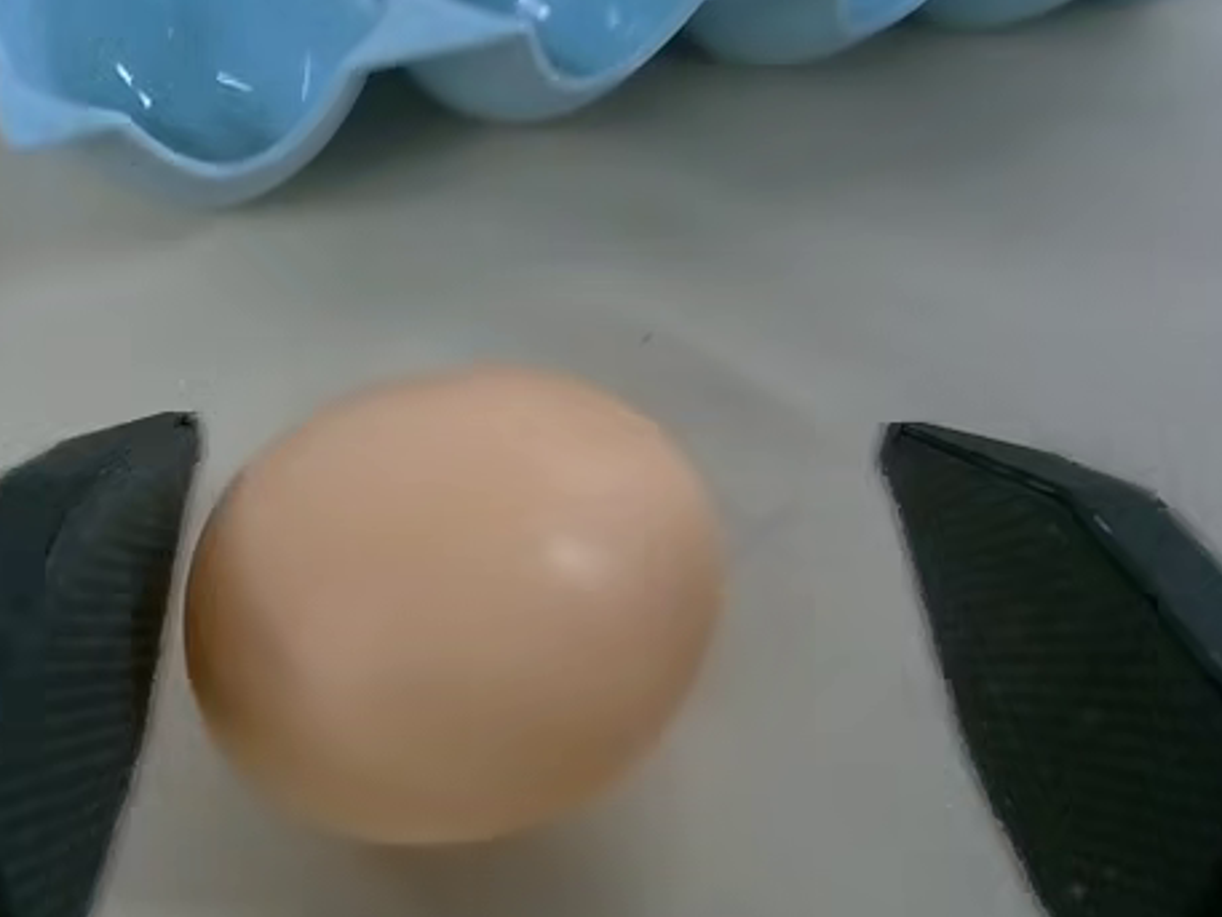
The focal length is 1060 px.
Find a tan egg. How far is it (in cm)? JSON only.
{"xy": [458, 586], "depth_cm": 7.8}
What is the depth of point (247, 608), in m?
0.08
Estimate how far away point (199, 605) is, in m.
0.08
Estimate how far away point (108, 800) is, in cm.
7.9
